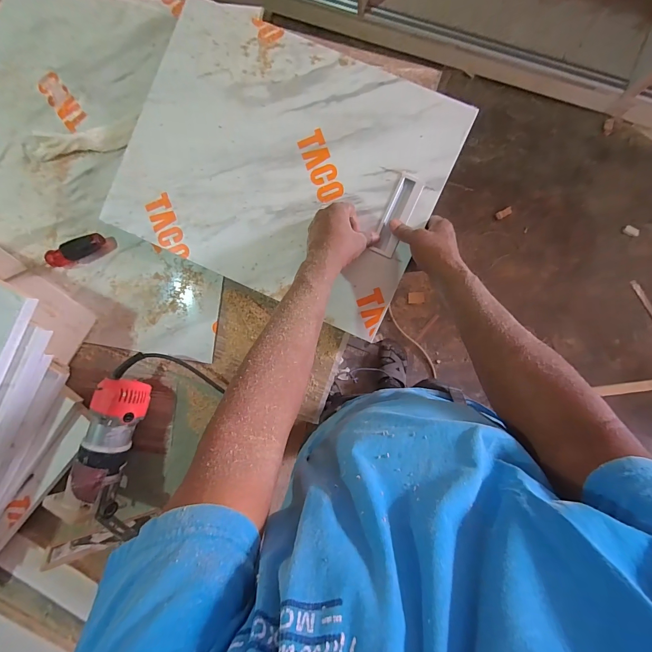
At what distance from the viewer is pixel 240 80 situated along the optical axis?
0.558 metres

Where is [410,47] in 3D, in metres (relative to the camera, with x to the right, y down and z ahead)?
(0.355, -1.154, 1.397)

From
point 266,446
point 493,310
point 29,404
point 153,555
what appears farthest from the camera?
point 29,404

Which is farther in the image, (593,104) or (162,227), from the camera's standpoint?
(593,104)

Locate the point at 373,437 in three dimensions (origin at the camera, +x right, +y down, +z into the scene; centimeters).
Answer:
(4.7, 10.8, 31.9)

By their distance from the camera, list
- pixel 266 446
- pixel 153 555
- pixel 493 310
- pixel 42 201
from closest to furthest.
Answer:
pixel 153 555, pixel 266 446, pixel 493 310, pixel 42 201

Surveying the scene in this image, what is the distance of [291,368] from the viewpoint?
1.100ft

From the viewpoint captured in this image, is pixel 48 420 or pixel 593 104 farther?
pixel 593 104

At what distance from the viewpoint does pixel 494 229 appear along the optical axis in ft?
4.411

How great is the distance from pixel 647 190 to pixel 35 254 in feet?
6.509

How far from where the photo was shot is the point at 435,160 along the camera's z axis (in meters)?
0.522

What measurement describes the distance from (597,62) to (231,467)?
1.844m

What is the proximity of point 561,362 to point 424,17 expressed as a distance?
1653 mm

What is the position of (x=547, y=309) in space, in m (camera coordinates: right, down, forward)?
(0.909, -0.064, 1.339)

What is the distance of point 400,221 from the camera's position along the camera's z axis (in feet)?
1.714

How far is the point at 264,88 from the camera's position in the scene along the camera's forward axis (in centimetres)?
55.3

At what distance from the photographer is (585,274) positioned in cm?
130.0

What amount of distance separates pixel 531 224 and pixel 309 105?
45.32 inches

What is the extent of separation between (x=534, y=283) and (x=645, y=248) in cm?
48.5

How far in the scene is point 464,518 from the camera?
22.9 centimetres

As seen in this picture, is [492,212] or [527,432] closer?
[527,432]

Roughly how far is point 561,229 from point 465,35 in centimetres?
87.4

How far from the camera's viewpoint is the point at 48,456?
58.5 cm
